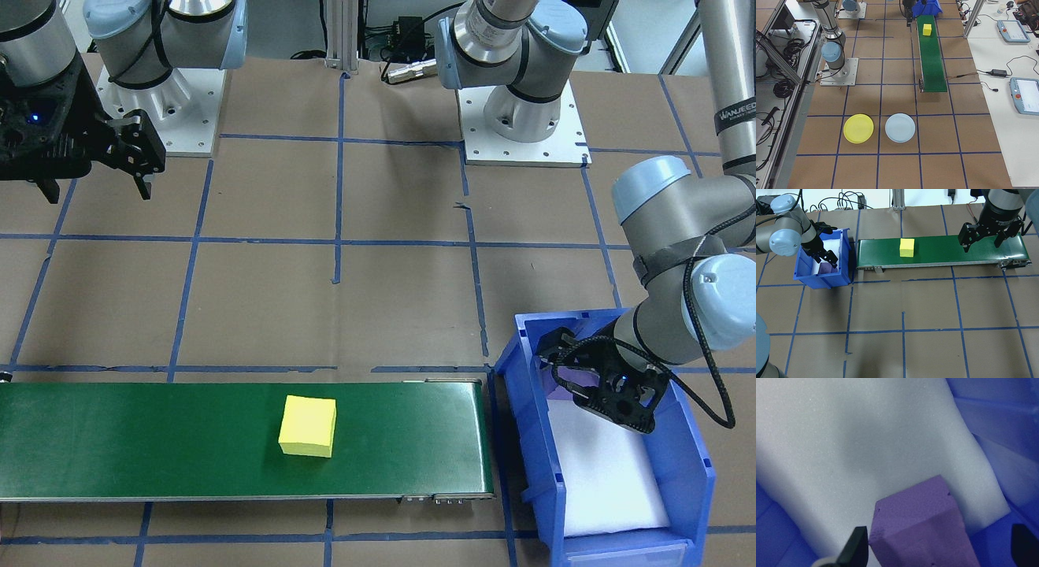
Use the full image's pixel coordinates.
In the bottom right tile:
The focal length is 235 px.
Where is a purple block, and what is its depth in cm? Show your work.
Position in the image: (923, 527)
Edge pixels: (874, 553), (962, 520)
Apparent span = √((962 − 874)² + (553 − 520)²) = 94 px
Actual span ≈ 5.9 cm
Distance from the camera = focal length × actual span ÷ apparent span = 235 × 5.9 ÷ 94 = 14.8 cm
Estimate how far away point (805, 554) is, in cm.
19.8
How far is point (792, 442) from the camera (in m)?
0.187
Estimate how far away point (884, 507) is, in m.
0.187
